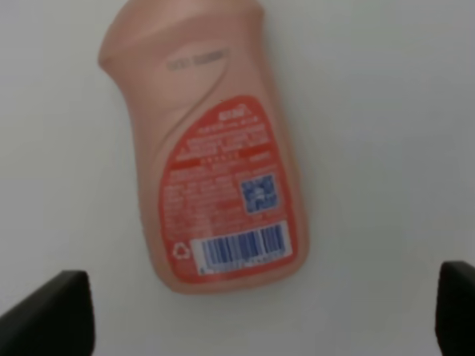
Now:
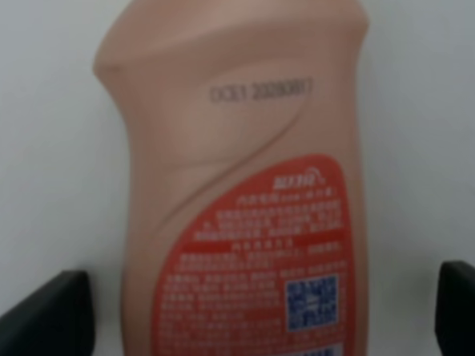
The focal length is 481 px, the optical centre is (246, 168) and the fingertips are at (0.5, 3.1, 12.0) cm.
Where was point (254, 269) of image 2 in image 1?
[217, 175]
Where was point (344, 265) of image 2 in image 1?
[275, 167]
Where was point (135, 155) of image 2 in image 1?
[132, 112]
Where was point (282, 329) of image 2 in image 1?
[243, 213]
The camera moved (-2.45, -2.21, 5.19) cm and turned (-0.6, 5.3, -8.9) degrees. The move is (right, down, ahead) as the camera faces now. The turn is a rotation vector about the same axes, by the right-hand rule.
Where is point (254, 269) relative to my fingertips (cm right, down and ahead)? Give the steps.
Match in image 1: (217, 175)
Lens distortion: small
With the camera's turn undone = (217, 175) rotated by (0.6, -5.3, 8.9) degrees = (172, 162)
Parallax in y = 162 - 269 = -107 px
Pixels from centre = 162 - 168 = -6 px
Depth = (focal length × move down - pixels from centre × move ahead) / parallax = (481 × (-2.21) - (-6) × 5.19) / (-107) = (-1063.01 - (-31.14)) / (-107) = -1031.87 / (-107) = 9.6 cm
Right of the camera = (x - centre x) × depth / focal length = (254 - 246) × 9.6 / 481 = 0.2 cm
Down from the camera = (y - centre y) × depth / focal length = (269 - 168) × 9.6 / 481 = 2.0 cm
From the fingertips = (right, down, depth) - fingertips = (0.2, 2.0, 9.6) - (0.5, 3.1, 12.0) = (-0.3, -1.1, -2.4) cm
Between the fingers? no
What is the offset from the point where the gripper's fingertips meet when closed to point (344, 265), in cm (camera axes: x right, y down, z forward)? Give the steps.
Match in image 1: (275, 167)
Lens distortion: small
With the camera's turn undone = (275, 167) rotated by (0.6, -5.3, 8.9) degrees = (231, 163)
Parallax in x = 231 - 344 = -113 px
Pixels from centre = 231 - 246 = -15 px
Depth = (focal length × move right - pixels from centre × move ahead) / parallax = (481 × (-2.45) - (-15) × 5.19) / (-113) = (-1178.45 - (-77.85)) / (-113) = -1100.6 / (-113) = 9.7 cm
Right of the camera = (x - centre x) × depth / focal length = (344 - 246) × 9.7 / 481 = 2.0 cm
Down from the camera = (y - centre y) × depth / focal length = (265 - 168) × 9.7 / 481 = 2.0 cm
From the fingertips = (right, down, depth) - fingertips = (2.0, 2.0, 9.7) - (0.5, 3.1, 12.0) = (1.5, -1.1, -2.3) cm
Between the fingers? no
